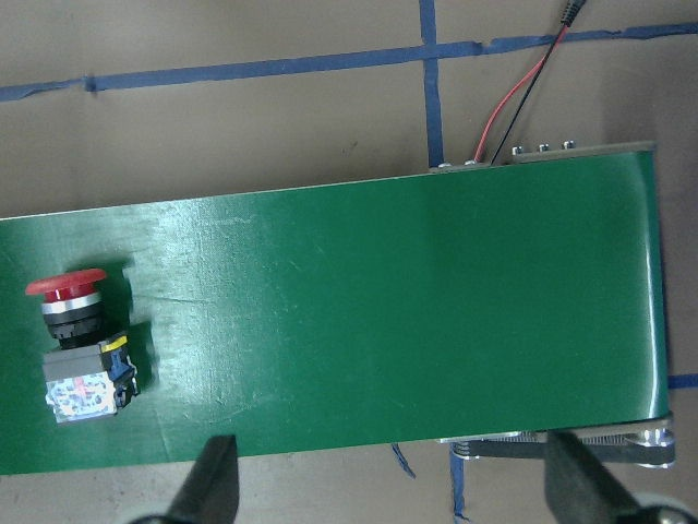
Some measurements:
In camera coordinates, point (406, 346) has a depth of 29cm.
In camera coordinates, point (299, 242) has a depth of 29cm.
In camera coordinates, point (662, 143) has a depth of 34cm.
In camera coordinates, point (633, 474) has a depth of 36cm.
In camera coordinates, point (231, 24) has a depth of 35cm.
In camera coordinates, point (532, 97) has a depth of 34cm.
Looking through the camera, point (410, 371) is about 29cm away.
